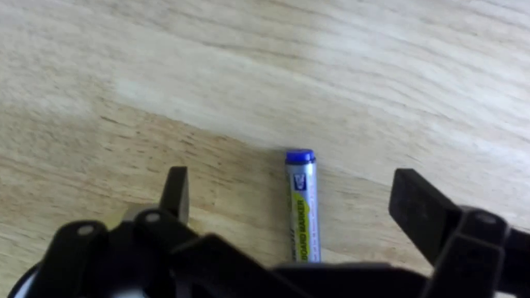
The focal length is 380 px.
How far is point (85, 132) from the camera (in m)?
0.249
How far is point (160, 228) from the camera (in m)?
0.111
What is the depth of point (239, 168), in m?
0.246
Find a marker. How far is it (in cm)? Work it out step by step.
Position in the image: (304, 208)
Opposite edges: (290, 206), (317, 205)
Apparent size = √((317 - 290)² + (206 - 205)²) = 27 px
True size ≈ 1.7 cm
Depth = focal length × true size / apparent size = 380 × 1.7 / 27 = 23.9 cm
